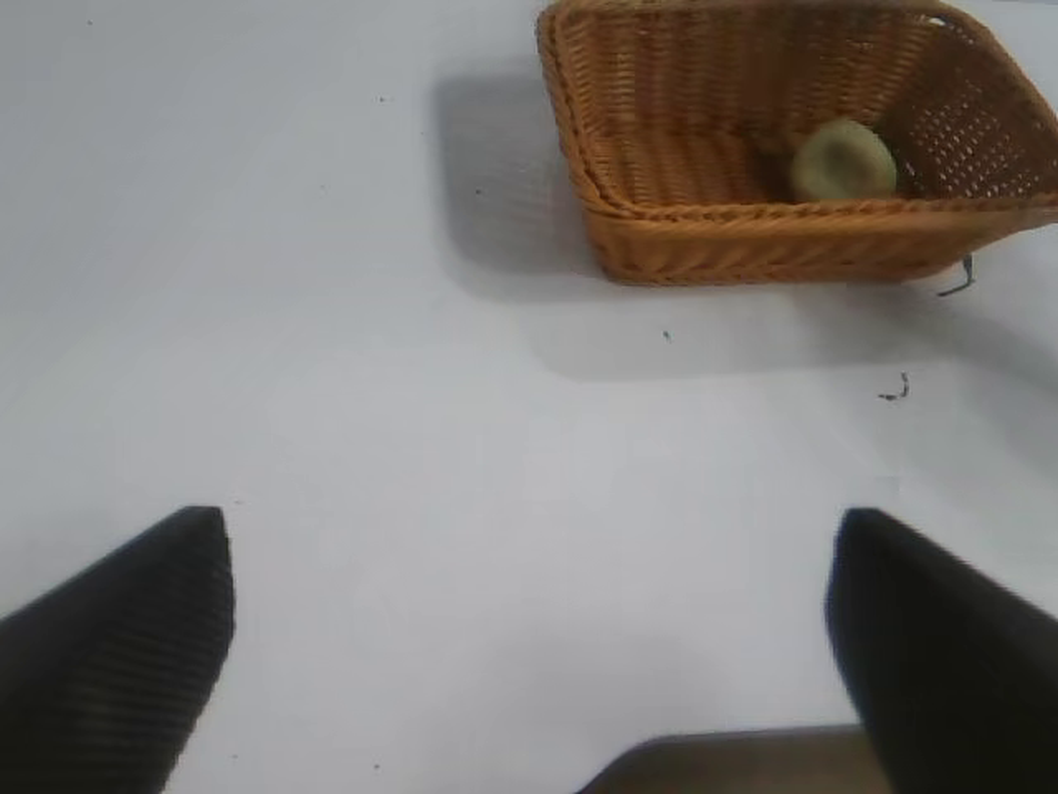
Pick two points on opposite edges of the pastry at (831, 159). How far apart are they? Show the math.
Actual size ≈ 5.3 cm
Opposite edges: (792, 159), (893, 159)
Size in the image = 893 − 792 = 101 px
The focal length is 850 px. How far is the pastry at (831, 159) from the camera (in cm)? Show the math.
Depth = focal length × actual size ÷ size in the image = 850 × 5.3 ÷ 101 = 44.6 cm
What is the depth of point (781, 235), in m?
0.394
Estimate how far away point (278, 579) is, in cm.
33.3
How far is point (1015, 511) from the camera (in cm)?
39.0
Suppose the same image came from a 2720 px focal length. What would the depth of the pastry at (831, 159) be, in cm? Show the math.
Depth = focal length × actual size ÷ size in the image = 2720 × 5.3 ÷ 101 = 142.7 cm
